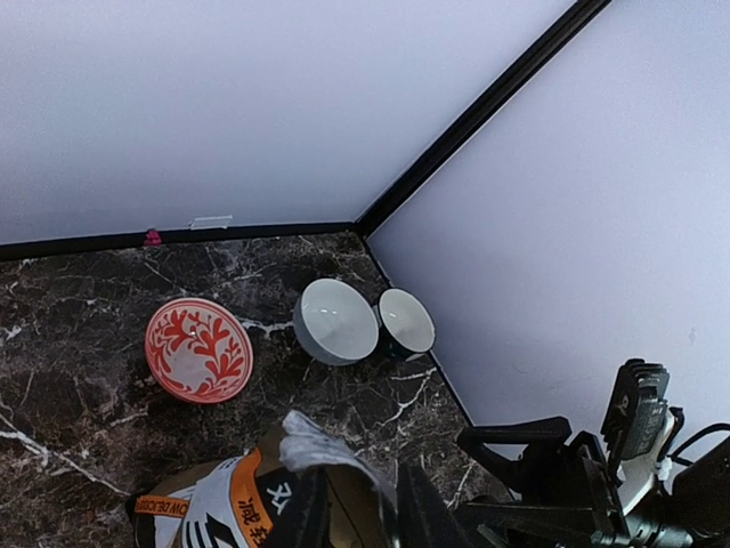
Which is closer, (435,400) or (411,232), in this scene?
(435,400)

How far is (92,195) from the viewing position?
0.37 metres

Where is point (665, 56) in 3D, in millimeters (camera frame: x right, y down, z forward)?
(482, -340, 406)

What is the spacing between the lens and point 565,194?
55.9cm

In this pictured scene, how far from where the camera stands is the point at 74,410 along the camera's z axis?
29.3cm

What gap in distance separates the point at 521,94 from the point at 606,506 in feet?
2.04

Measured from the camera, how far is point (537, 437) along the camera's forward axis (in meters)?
0.23

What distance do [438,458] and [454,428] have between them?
0.07 metres

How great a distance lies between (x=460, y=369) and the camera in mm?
717

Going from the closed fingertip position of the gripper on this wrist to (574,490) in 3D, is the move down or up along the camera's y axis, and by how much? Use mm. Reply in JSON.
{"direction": "down", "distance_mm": 79}

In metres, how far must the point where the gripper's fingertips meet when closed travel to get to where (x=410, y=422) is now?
0.49

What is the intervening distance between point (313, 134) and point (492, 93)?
32.7 centimetres

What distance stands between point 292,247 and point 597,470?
522 millimetres

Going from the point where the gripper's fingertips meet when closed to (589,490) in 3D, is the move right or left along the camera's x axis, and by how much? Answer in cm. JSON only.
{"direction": "right", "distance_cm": 13.5}

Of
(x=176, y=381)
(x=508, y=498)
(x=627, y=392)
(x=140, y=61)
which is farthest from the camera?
(x=508, y=498)

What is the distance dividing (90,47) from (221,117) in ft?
0.57

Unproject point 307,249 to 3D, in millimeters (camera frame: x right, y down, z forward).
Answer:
(-78, -43, 636)

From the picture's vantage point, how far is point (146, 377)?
36.2 cm

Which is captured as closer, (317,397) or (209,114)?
(209,114)

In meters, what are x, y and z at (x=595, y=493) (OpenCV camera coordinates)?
(0.141, 0.127, 0.174)

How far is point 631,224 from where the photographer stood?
0.49 meters

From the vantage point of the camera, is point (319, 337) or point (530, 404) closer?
point (319, 337)

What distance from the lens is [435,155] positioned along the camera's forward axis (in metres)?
0.68

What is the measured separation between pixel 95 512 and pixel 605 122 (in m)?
0.81

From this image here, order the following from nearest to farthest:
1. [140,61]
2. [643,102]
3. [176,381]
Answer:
[140,61]
[176,381]
[643,102]

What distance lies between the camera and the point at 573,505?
0.18 meters

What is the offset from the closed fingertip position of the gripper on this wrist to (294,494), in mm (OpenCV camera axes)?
(-16, -6, -16)
